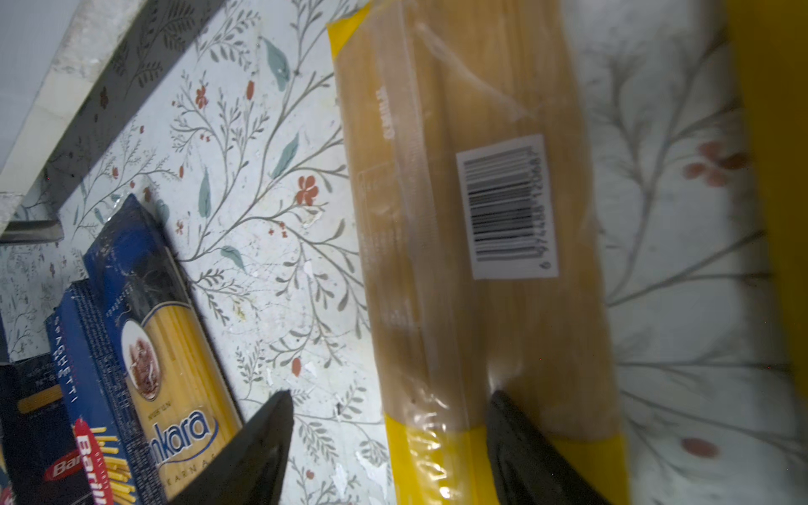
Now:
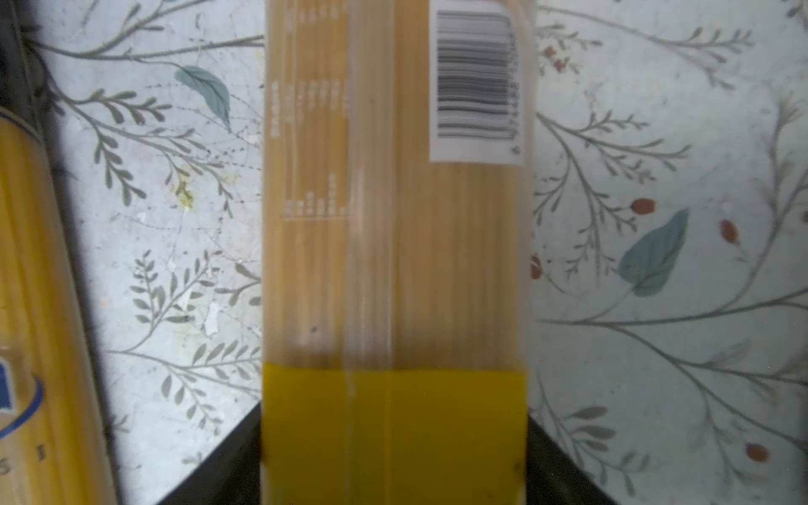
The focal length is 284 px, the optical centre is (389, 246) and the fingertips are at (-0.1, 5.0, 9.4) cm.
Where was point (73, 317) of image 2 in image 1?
[221, 386]
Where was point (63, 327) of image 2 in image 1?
[218, 392]
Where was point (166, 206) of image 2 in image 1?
[237, 322]
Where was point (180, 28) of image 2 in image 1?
[215, 228]
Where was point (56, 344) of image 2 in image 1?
[217, 400]
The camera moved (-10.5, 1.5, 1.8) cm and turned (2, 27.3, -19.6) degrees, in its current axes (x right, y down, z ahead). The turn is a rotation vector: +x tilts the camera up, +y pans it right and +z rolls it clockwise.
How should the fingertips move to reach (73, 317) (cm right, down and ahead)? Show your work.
Same point in image 1: (221, 386)
Lens distortion: small
With the camera's turn undone = (221, 386) rotated by (-2, -27.3, 19.6) degrees = (-159, 357)
Parallax in x = -159 - 73 = -232 px
Pixels from centre = -159 - 389 = -548 px
Depth = (focal length · move right - pixels from centre · move ahead) / parallax = (284 · (-10.5) - (-548) · 1.8) / (-232) = (-2982 - (-986.4)) / (-232) = -1995.6 / (-232) = 8.6 cm
Right of the camera ≈ -9.6 cm
Down from the camera ≈ 2.0 cm
Offset = (right, down, depth) - fingertips = (-9.6, 2.0, 8.6) - (-0.1, 5.0, 9.4) = (-9.5, -3.0, -0.8) cm
Is that point where the fingertips would close? no
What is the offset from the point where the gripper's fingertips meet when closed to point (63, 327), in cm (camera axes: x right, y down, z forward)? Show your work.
Same point in image 1: (218, 392)
Lens distortion: small
With the camera's turn undone = (218, 392) rotated by (-2, -27.3, 19.6) degrees = (-174, 366)
Parallax in x = -174 - 63 = -237 px
Pixels from centre = -174 - 389 = -563 px
Depth = (focal length · move right - pixels from centre · move ahead) / parallax = (284 · (-10.5) - (-563) · 1.8) / (-237) = (-2982 - (-1013.4)) / (-237) = -1968.6 / (-237) = 8.3 cm
Right of the camera ≈ -9.6 cm
Down from the camera ≈ 2.2 cm
Offset = (right, down, depth) - fingertips = (-9.6, 2.2, 8.3) - (-0.1, 5.0, 9.4) = (-9.5, -2.8, -1.1) cm
Is that point where the fingertips would close? no
